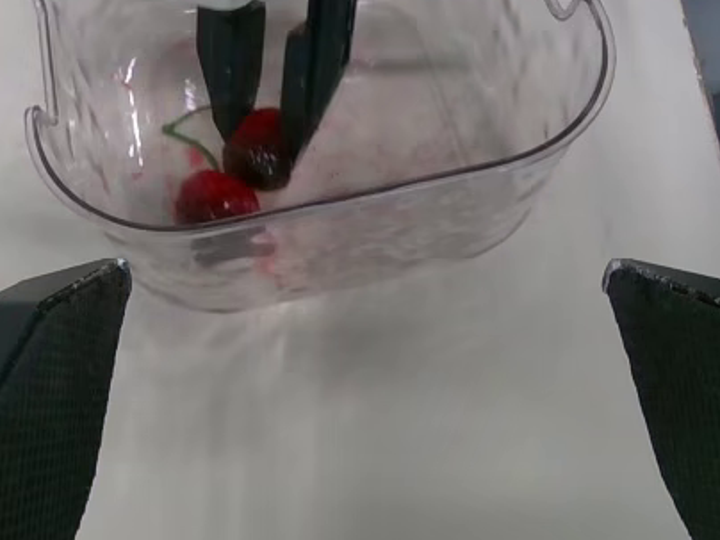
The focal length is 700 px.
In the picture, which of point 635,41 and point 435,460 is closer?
point 435,460

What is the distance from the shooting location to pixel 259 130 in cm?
22.2

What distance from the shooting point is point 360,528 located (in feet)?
0.645

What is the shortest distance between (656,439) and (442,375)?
0.401 ft

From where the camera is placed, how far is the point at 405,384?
0.214 m

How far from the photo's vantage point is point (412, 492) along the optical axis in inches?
7.90

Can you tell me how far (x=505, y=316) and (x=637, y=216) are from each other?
0.190 ft

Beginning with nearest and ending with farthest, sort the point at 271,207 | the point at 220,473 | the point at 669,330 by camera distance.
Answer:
1. the point at 669,330
2. the point at 220,473
3. the point at 271,207

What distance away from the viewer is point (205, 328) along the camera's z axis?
0.718 ft

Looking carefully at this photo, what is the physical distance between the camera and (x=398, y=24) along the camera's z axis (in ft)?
0.878

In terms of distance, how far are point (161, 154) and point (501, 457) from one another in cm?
15.0

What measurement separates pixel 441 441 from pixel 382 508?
0.083 feet

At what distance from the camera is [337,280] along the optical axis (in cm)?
22.6

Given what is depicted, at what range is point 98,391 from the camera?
8.7cm

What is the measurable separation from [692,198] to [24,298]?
0.730ft

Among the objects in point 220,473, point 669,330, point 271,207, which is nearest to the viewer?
point 669,330

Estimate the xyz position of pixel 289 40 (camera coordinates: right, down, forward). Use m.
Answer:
(-0.020, -0.067, 0.202)

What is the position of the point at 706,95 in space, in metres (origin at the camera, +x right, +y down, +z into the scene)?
(0.125, -0.063, 0.258)

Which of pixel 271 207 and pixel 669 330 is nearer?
pixel 669 330

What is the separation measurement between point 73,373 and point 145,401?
0.137 metres

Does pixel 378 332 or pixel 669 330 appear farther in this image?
pixel 378 332

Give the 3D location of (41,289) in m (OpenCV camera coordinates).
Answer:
(-0.037, 0.002, 0.080)

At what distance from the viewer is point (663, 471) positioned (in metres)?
0.092
